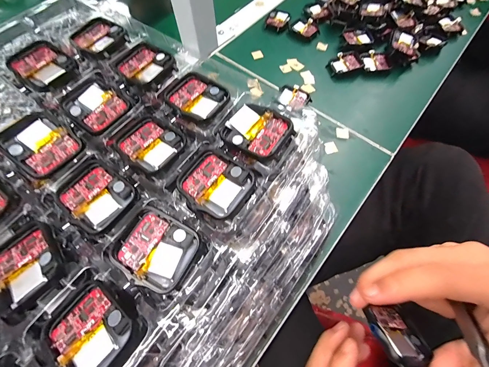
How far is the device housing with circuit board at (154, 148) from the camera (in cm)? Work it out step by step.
Edges: (128, 164), (171, 126)
Real span ~ 4.0 cm
Apparent span = sqrt((171 - 128)**2 + (164 - 126)**2) = 57 px
Focal length ~ 240 px
Distance = focal length * real span / apparent span = 240 * 4.0 / 57 = 16.8 cm
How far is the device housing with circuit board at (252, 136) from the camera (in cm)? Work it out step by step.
Edges: (230, 116), (287, 146)
Real span ~ 4.4 cm
Apparent span = sqrt((287 - 230)**2 + (146 - 116)**2) = 64 px
Distance = focal length * real span / apparent span = 240 * 4.4 / 64 = 16.5 cm
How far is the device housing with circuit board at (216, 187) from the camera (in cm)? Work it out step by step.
Edges: (193, 163), (241, 206)
Real span ~ 4.1 cm
Apparent span = sqrt((241 - 193)**2 + (206 - 163)**2) = 64 px
Distance = focal length * real span / apparent span = 240 * 4.1 / 64 = 15.4 cm
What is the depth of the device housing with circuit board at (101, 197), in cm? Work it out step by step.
Edges: (118, 174), (71, 221)
Real span ~ 4.2 cm
Apparent span = sqrt((118 - 71)**2 + (221 - 174)**2) = 66 px
Distance = focal length * real span / apparent span = 240 * 4.2 / 66 = 15.3 cm
